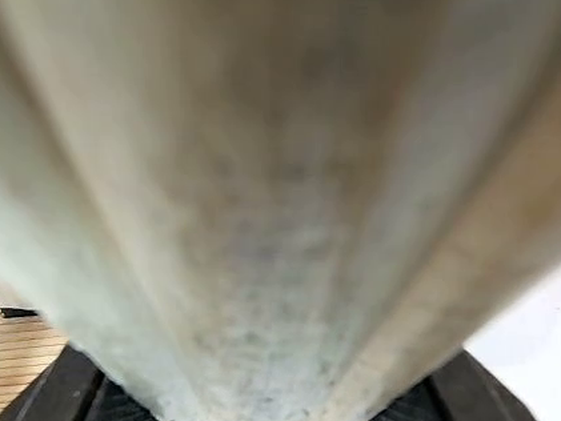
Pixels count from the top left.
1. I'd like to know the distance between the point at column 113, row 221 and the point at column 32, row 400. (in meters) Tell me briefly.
0.034 metres or so.
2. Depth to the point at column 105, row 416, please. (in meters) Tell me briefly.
0.057 metres or so.
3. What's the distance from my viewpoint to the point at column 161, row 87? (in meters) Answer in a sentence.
It's about 0.040 metres away.
